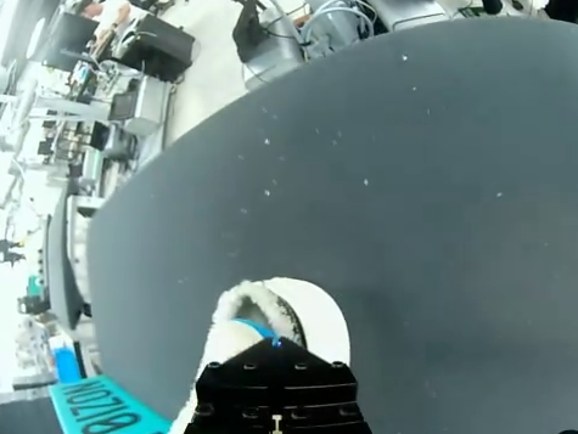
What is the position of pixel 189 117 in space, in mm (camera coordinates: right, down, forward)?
(-645, -680, 1531)

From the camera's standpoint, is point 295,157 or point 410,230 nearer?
point 410,230

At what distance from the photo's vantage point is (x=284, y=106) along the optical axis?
19.6 centimetres

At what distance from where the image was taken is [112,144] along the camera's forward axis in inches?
66.25

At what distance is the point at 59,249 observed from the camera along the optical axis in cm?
84.6

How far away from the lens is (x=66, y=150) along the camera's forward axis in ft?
7.836

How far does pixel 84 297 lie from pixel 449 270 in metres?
1.274

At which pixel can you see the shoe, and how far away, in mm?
(286,308), 118 mm

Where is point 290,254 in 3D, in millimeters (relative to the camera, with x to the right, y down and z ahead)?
(1, 26, 176)

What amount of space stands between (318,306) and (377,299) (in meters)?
0.036

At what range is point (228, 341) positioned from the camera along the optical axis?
12.4 cm

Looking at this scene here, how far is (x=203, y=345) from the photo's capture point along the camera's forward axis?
0.700ft

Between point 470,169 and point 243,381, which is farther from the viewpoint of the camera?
point 470,169

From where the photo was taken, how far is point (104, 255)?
396 millimetres

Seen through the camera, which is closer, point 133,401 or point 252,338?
point 252,338

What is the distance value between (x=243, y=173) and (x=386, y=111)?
0.121m

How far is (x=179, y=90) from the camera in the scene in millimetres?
1688
